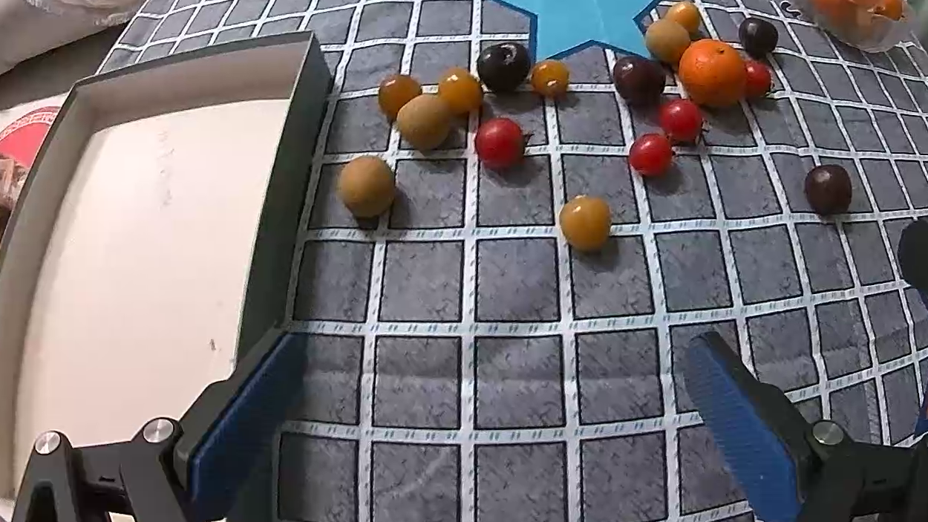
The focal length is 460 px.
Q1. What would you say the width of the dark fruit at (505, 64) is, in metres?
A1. 0.027 meters

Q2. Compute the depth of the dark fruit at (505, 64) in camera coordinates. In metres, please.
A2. 0.221 meters

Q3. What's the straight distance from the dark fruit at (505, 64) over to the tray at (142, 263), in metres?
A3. 0.216 meters

